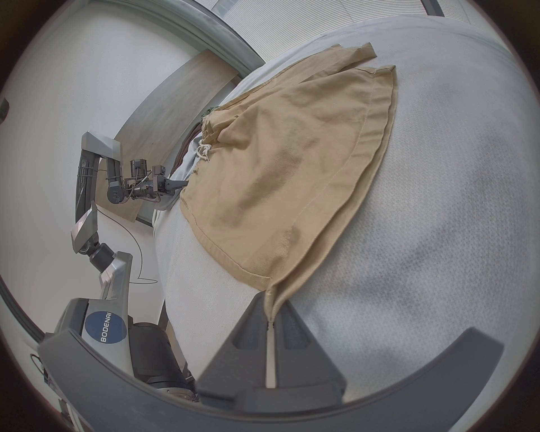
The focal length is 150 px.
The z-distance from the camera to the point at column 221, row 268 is 13.9 centimetres.
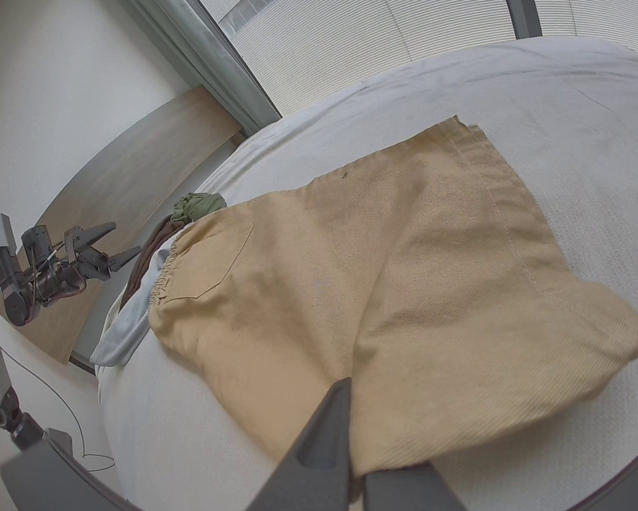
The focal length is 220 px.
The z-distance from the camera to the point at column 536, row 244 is 7.3 centimetres.
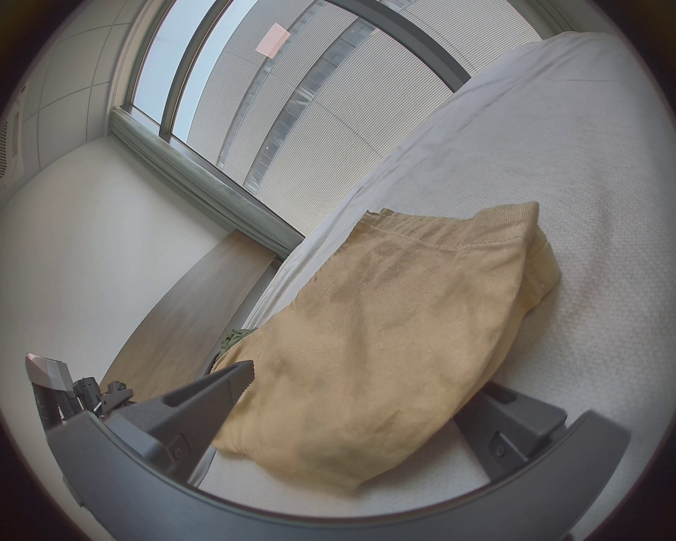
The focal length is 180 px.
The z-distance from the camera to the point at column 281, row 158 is 105.7 centimetres.
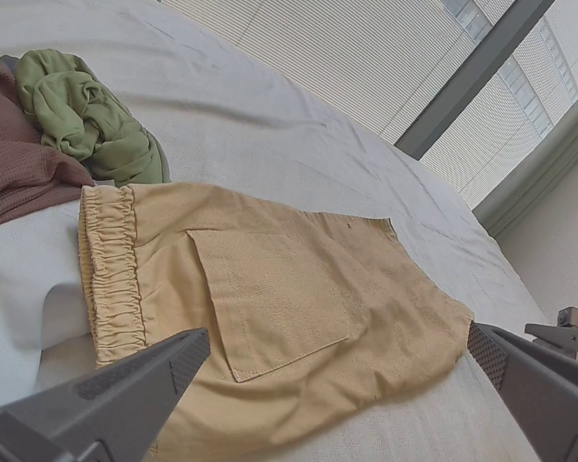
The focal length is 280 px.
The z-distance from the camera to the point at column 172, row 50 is 51.8 centimetres.
